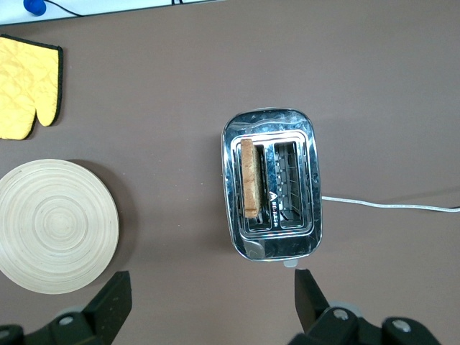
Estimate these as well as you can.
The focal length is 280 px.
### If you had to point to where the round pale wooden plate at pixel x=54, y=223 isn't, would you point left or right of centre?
right

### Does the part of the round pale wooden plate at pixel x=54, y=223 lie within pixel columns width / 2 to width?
no

